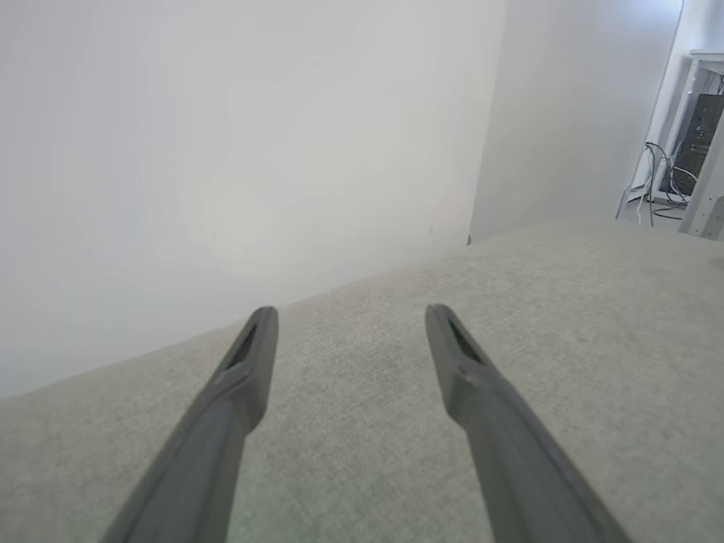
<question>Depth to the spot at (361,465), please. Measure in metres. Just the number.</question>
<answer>0.153</answer>
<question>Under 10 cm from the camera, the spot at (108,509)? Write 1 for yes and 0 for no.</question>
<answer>0</answer>
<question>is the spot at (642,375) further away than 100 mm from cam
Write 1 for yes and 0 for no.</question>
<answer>1</answer>
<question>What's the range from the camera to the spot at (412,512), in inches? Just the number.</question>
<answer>5.3</answer>
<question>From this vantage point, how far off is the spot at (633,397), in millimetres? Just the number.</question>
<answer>185</answer>
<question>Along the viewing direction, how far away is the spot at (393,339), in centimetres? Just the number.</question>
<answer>23.3</answer>
